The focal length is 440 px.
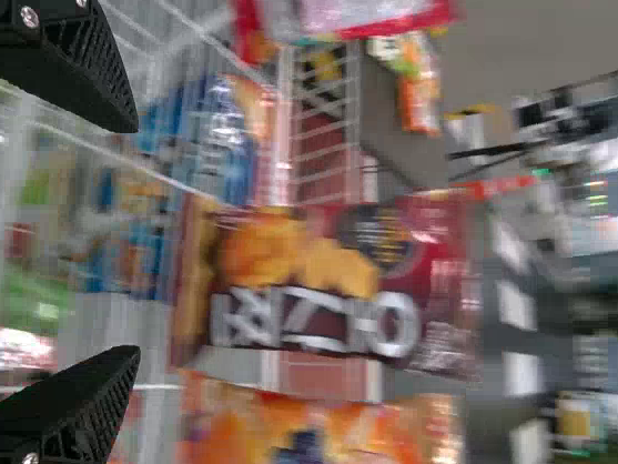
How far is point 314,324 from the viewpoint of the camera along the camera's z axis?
32.8 cm

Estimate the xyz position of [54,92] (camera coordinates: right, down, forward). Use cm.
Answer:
(-7.4, -4.1, 12.8)

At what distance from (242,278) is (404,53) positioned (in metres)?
1.17

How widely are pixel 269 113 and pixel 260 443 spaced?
0.35m

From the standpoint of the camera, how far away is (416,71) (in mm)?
1372

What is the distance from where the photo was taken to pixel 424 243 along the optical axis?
0.35 meters

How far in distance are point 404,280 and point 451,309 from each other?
0.04m

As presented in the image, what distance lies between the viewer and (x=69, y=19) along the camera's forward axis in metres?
0.11

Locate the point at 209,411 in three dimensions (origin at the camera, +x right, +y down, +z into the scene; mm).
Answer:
(-76, 138, 332)

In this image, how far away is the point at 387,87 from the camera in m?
1.28

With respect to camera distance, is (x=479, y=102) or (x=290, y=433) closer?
(x=290, y=433)

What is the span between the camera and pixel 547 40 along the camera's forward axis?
183.9cm

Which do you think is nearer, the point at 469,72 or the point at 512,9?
the point at 512,9

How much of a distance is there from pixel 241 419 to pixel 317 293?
109 millimetres

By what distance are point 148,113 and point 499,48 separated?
1.85 metres

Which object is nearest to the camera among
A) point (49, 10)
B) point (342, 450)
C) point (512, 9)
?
point (49, 10)

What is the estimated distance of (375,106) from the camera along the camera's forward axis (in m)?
1.20

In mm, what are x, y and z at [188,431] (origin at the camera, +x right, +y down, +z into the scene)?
(-93, 154, 333)

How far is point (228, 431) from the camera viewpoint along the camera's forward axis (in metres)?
0.32

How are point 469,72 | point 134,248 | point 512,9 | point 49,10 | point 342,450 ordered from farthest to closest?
point 469,72 > point 512,9 > point 134,248 > point 342,450 > point 49,10

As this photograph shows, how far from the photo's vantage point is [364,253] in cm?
34.1

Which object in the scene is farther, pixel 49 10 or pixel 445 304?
pixel 445 304

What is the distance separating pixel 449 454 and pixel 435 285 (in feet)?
0.41
